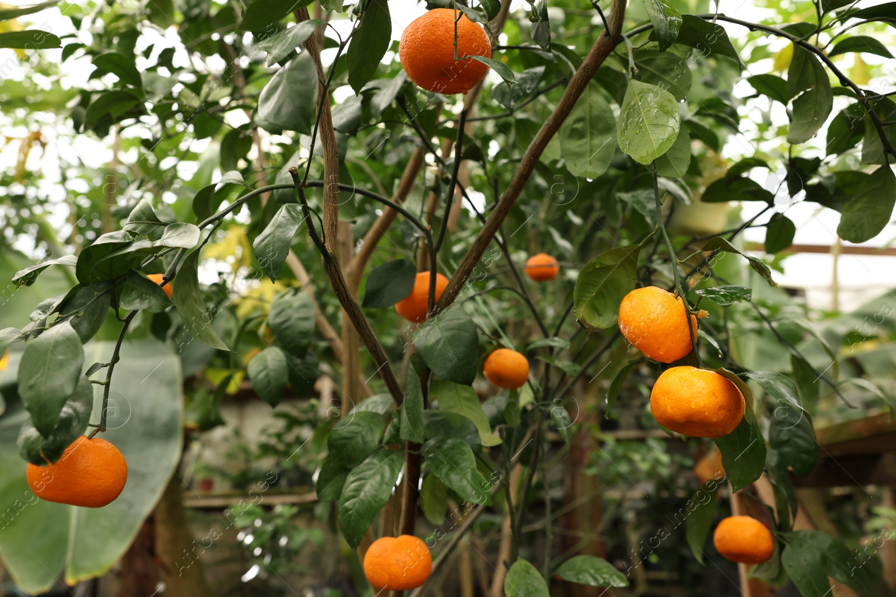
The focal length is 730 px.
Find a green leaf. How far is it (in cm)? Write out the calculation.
Location: (49, 374)
Edge pixels: (37, 429), (63, 322)
Apparent span = sqrt((63 - 37)^2 + (429 - 322)^2) = 110 px
True span ≈ 5.7 cm
Depth = focal length * true span / apparent span = 730 * 5.7 / 110 = 37.8 cm
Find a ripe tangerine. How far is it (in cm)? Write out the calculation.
Location: (82, 474)
Edge pixels: (29, 485), (126, 465)
Apparent span = sqrt((126 - 29)^2 + (485 - 465)^2) = 99 px
True span ≈ 6.3 cm
Depth = focal length * true span / apparent span = 730 * 6.3 / 99 = 46.5 cm
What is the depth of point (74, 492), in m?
0.46
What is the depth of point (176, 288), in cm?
45.6
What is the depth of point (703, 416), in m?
0.42
